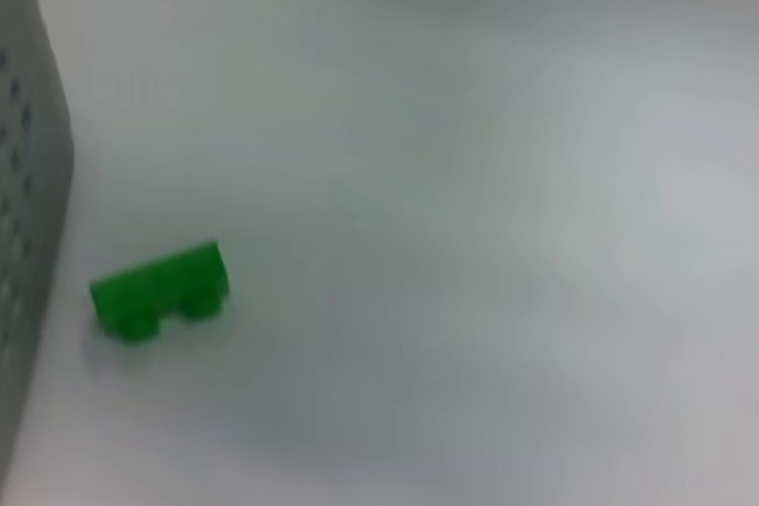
**Can u tell how long the green block at (161, 292) is**
3.2 cm

**Tell me the distance from the viewpoint to the green block at (161, 292).**
25.1 cm

